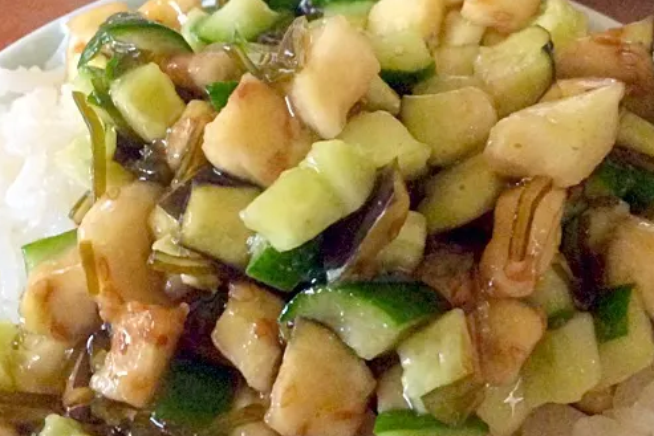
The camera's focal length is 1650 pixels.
The nearer to the camera, of pixel (499,25) and the diced cucumber topping at (368,312), is the diced cucumber topping at (368,312).
In this image, the depth of pixel (602,60) is roughly 0.223 metres.
Measured in 3D, the distance from pixel (602,60) to the diced cucumber topping at (368,312) is 0.052 metres.
The distance separating pixel (634,183) and pixel (234,434) is roughly 0.062 metres.
The camera depth at pixel (634,183) is 0.217 metres.
Pixel (234,434) has a depth from the camera of 0.201 metres.
